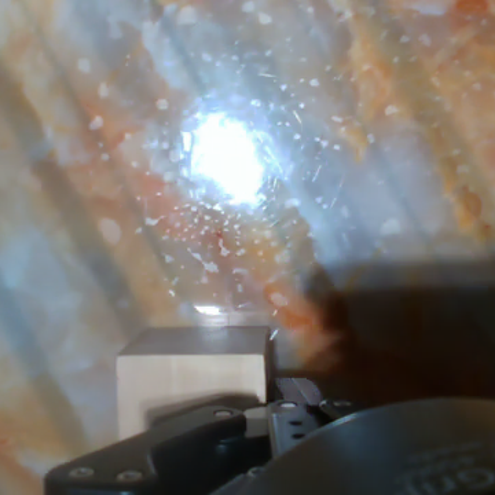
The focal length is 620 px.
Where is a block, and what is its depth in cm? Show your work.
Position in the image: (190, 365)
Edge pixels: (118, 384), (267, 378)
Span in the image = √((267 - 118)² + (384 - 378)²) = 149 px
Physical span ≈ 4.6 cm
Distance = focal length · physical span / span in the image = 620 · 4.6 / 149 = 19.1 cm
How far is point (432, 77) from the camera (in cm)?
22.9
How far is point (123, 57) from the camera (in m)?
0.24
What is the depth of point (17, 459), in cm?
26.0
